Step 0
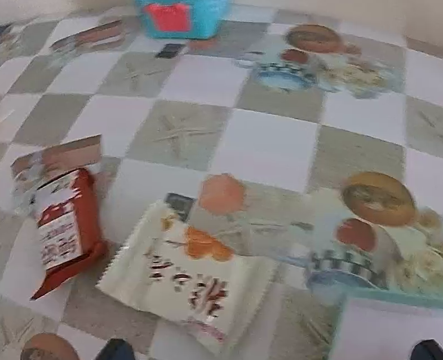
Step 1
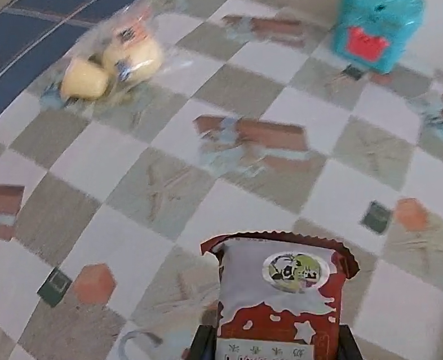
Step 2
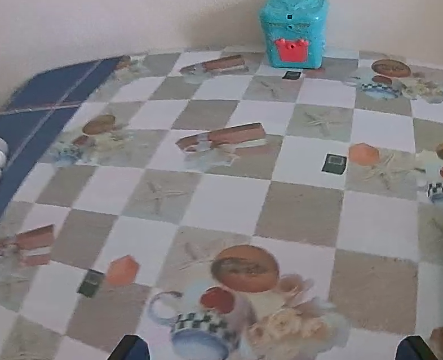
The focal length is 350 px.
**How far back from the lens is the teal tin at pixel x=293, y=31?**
39.4 cm.

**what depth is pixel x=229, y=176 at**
32.5 cm.

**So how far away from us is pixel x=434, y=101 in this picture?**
35.4 cm.

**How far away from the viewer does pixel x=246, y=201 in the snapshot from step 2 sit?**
30.0 cm.

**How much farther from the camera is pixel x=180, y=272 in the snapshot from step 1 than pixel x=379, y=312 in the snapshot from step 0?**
5.3 cm.

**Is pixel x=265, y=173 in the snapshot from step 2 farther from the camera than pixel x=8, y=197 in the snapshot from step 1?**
Yes.

